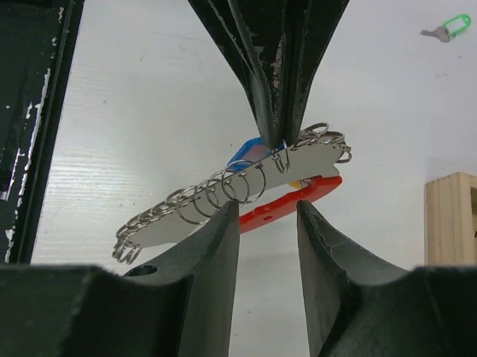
sideways move to the red strap seen at (321, 187): right: 2.8 cm
the red strap seen at (321, 187) forward distance from tips along the gripper's pointing direction: 2.7 cm
